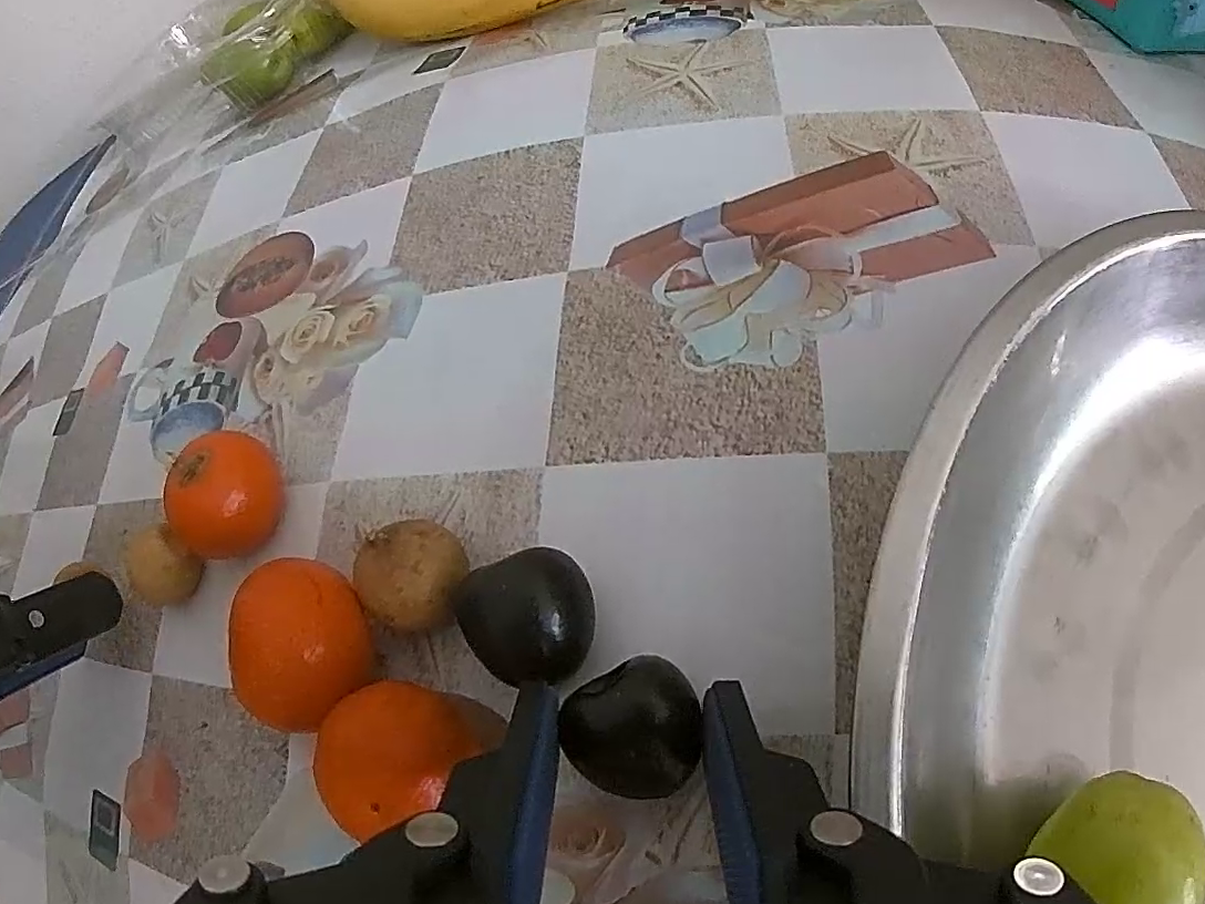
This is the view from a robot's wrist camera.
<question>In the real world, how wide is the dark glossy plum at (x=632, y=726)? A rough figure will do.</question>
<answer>1 inch</answer>
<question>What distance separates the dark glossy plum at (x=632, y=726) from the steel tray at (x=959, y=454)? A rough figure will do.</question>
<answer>3 inches</answer>
